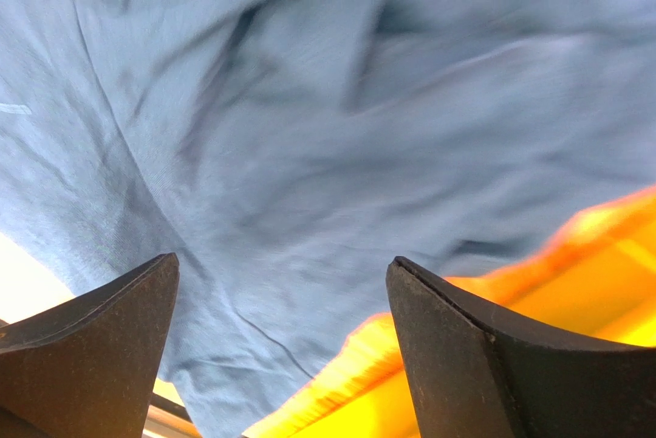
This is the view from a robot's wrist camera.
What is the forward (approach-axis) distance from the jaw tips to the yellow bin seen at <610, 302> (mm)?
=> 11 mm
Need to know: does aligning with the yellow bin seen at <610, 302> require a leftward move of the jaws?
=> no
